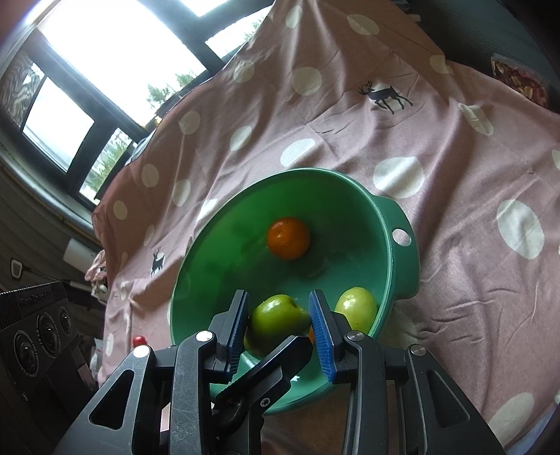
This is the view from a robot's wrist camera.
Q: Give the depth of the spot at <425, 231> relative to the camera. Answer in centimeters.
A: About 16.9 cm from the camera.
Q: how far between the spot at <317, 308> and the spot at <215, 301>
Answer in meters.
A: ~0.169 m
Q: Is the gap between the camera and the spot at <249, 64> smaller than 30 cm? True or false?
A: false
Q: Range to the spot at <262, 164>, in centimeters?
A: Looks like 38.3 cm.
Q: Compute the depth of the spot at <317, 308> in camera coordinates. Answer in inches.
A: Maybe 4.0 in.
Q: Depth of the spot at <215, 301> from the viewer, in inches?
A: That's 9.3 in.
